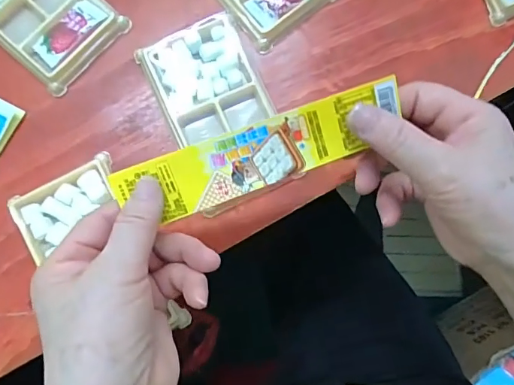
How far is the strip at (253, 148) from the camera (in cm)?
25.1
